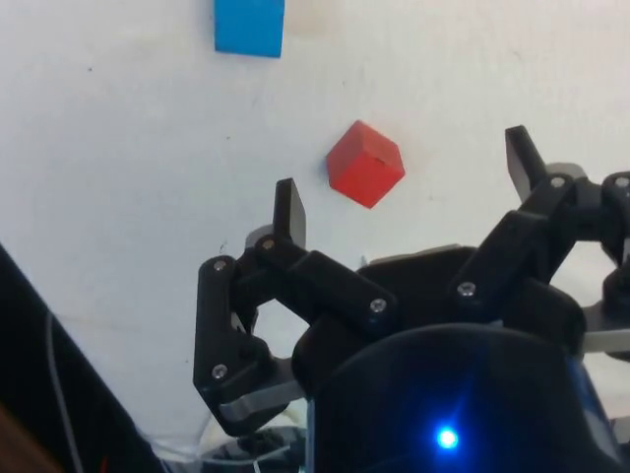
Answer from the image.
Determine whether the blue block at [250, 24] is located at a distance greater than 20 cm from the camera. Yes
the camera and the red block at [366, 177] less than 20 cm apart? No
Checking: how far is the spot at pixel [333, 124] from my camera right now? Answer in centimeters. Looks like 55.2 cm.
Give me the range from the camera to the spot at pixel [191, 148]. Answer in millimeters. About 562 mm.
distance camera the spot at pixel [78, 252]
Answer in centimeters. The camera is 64.5 cm from the spot at pixel [78, 252].
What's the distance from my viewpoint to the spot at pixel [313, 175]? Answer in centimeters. Close to 59.1 cm.
